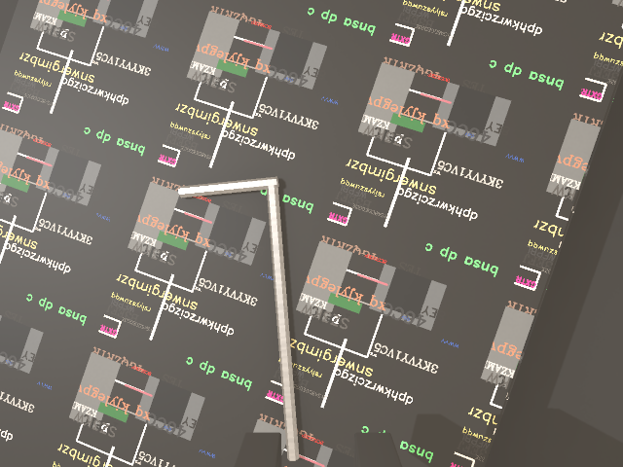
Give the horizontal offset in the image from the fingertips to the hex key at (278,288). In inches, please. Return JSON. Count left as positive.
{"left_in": 0.4}

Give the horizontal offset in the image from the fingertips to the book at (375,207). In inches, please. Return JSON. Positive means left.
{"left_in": -0.6}

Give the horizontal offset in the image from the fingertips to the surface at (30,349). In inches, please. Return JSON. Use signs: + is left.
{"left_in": 3.2}

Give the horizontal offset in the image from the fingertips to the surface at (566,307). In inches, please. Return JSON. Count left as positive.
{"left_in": -2.9}

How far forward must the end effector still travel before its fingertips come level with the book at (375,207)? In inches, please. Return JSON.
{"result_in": 2.1}

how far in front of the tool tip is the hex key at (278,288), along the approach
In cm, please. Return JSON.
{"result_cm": 4.7}

